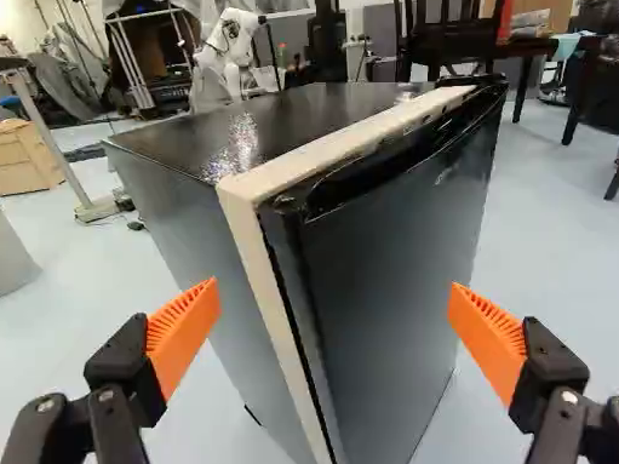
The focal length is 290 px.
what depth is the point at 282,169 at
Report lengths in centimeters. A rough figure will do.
23
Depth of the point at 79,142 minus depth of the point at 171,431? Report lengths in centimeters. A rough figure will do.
369
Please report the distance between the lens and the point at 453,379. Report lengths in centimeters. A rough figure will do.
84
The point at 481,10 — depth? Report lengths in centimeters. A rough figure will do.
183
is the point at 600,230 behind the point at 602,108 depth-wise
no
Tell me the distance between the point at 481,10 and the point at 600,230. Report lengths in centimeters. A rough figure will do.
166
